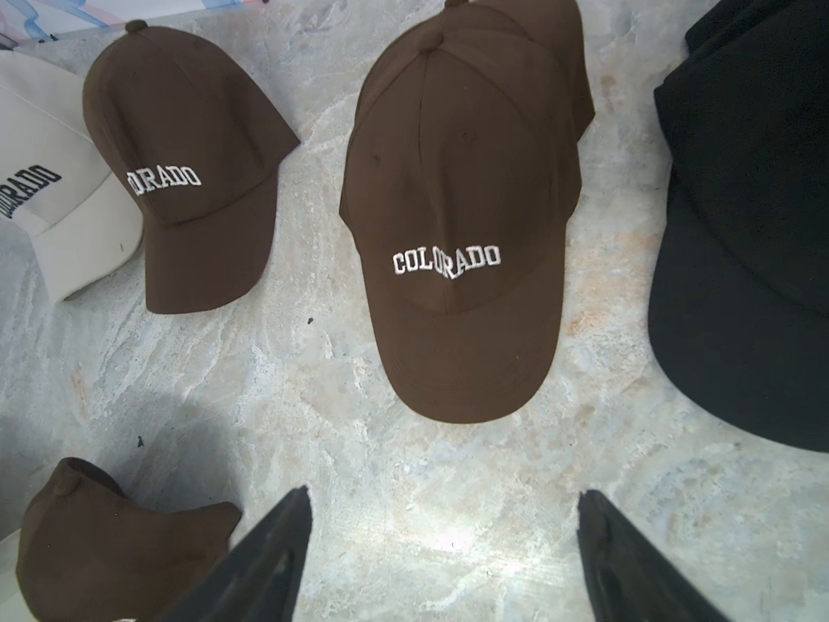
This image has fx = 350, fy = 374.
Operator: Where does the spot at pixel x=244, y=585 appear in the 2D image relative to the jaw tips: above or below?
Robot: Below.
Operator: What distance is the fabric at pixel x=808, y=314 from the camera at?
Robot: Roughly 208 millimetres.
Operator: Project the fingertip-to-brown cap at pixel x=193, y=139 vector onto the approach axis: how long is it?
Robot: Roughly 259 millimetres.
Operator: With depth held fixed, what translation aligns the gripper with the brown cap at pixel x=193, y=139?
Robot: 218 millimetres to the left; 78 millimetres up.
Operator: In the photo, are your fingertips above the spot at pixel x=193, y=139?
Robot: No.
